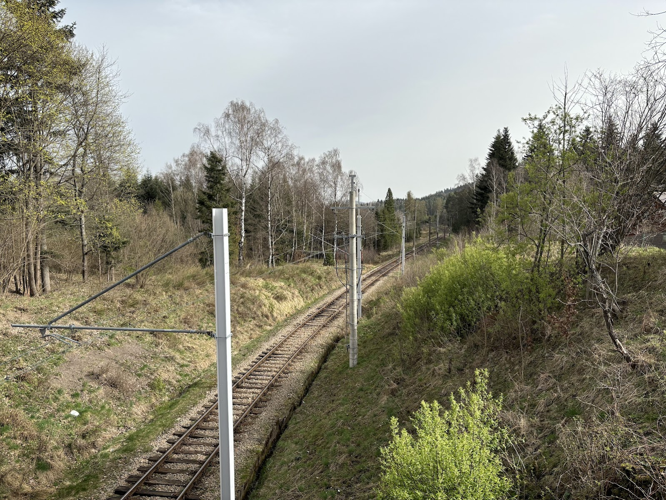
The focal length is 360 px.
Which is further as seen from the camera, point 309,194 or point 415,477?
point 309,194

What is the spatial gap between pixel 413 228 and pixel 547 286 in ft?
202

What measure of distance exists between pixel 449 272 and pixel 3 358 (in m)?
13.2

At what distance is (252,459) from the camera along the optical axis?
8.99m

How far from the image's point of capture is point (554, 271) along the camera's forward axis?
918 cm

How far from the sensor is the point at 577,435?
5223 millimetres

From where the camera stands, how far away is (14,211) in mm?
13500

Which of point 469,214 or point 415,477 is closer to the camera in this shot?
point 415,477

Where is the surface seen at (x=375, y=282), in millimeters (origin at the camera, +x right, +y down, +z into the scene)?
(3398, 2611, 29250)

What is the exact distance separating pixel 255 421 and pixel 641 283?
1072cm

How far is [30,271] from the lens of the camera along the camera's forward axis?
14.2 m

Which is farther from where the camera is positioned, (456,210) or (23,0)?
(456,210)

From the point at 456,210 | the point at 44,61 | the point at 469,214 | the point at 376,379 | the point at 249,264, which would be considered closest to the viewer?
the point at 376,379

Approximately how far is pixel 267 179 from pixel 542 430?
25.2 metres

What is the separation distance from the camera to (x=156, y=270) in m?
21.1

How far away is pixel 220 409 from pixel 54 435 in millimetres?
7409

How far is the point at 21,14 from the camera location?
13516 mm

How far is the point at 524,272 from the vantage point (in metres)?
9.48

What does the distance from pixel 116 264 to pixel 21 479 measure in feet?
46.4

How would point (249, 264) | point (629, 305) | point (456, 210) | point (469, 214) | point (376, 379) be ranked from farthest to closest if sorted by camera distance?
point (456, 210) → point (469, 214) → point (249, 264) → point (376, 379) → point (629, 305)

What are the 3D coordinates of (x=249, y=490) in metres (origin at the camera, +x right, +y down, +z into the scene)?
(-1.86, 5.38, 8.15)

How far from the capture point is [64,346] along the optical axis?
11.5 m

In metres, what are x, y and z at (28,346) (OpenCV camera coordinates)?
(-9.23, 2.92, 11.04)
